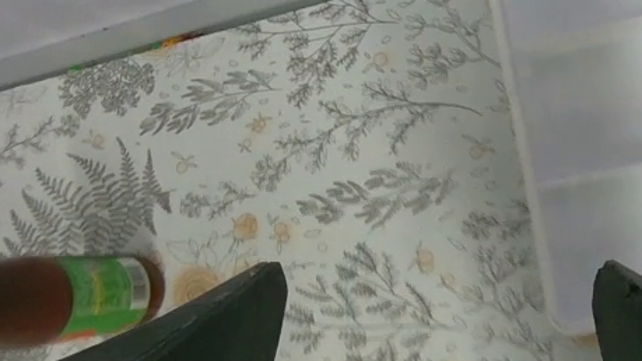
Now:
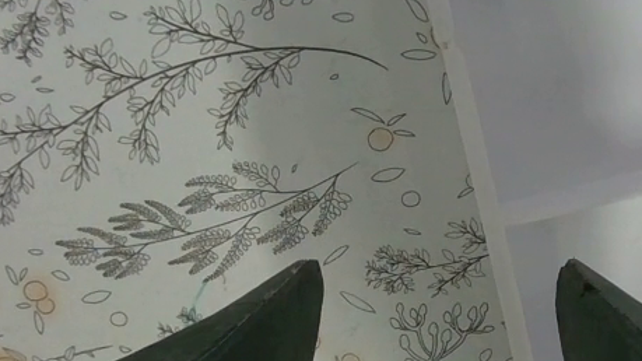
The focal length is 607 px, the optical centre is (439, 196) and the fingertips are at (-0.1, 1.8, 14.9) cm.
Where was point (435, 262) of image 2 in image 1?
[502, 222]
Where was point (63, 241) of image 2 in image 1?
[300, 201]
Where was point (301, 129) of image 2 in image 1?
[434, 145]
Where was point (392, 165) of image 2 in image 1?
[481, 167]
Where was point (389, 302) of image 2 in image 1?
[474, 245]
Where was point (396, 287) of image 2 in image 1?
[479, 235]
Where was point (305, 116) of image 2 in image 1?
[437, 139]
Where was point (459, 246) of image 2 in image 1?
[516, 213]
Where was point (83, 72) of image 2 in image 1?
[326, 113]
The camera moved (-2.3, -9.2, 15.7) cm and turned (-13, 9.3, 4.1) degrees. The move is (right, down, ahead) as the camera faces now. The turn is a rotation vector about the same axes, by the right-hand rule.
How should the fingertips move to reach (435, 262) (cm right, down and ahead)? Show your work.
Same point in image 1: (502, 222)
Lens distortion: small
Corrected for the turn = (502, 222) rotated by (13, -9.3, -4.1) degrees = (400, 82)
Parallax in y = 82 - 262 = -180 px
Pixels from centre = 82 - 196 = -114 px
Depth = (focal length × move down - pixels from centre × move ahead) / parallax = (607 × (-9.2) - (-114) × 15.7) / (-180) = (-5584.4 - (-1789.8)) / (-180) = -3794.6 / (-180) = 21.1 cm
Right of the camera = (x - centre x) × depth / focal length = (435 - 439) × 21.1 / 607 = -0.1 cm
Down from the camera = (y - centre y) × depth / focal length = (262 - 196) × 21.1 / 607 = 2.3 cm
Offset = (right, down, depth) - fingertips = (-0.1, 2.3, 21.1) - (-0.1, 1.8, 14.9) = (0.0, 0.5, 6.2) cm
Between the fingers? no
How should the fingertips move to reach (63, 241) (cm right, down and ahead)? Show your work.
Same point in image 1: (300, 201)
Lens distortion: small
Corrected for the turn = (300, 201) rotated by (13, -9.3, -4.1) degrees = (182, 72)
Parallax in y = 72 - 241 = -169 px
Pixels from centre = 72 - 196 = -124 px
Depth = (focal length × move down - pixels from centre × move ahead) / parallax = (607 × (-9.2) - (-124) × 15.7) / (-169) = (-5584.4 - (-1946.8)) / (-169) = -3637.6 / (-169) = 21.5 cm
Right of the camera ≈ -13.5 cm
Down from the camera ≈ 1.6 cm
Offset = (right, down, depth) - fingertips = (-13.5, 1.6, 21.5) - (-0.1, 1.8, 14.9) = (-13.4, -0.2, 6.6) cm
Between the fingers? no
